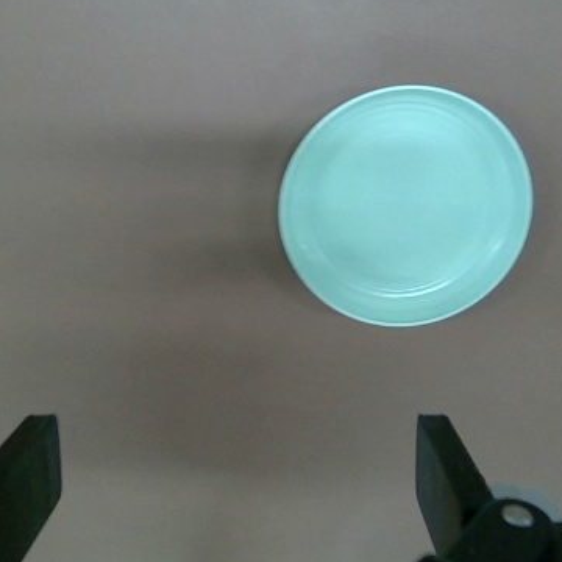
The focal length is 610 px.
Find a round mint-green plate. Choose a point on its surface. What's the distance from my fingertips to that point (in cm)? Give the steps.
Where the fingertips would meet: pixel (240, 427), depth ≈ 16.4 cm
Round mint-green plate: pixel (406, 191), depth ≈ 49.0 cm
Forward = object depth − fingertip depth = 49.0 − 16.4 = 32.6 cm
Right of the fingertips ≈ 11.4 cm
Down from the fingertips ≈ -6.8 cm
Total distance = √(forward² + right² + down²) = √(32.6² + 11.4² + (-6.8)²) = 35.2 cm
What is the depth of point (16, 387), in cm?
54.4
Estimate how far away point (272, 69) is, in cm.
47.2
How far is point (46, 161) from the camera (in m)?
0.492
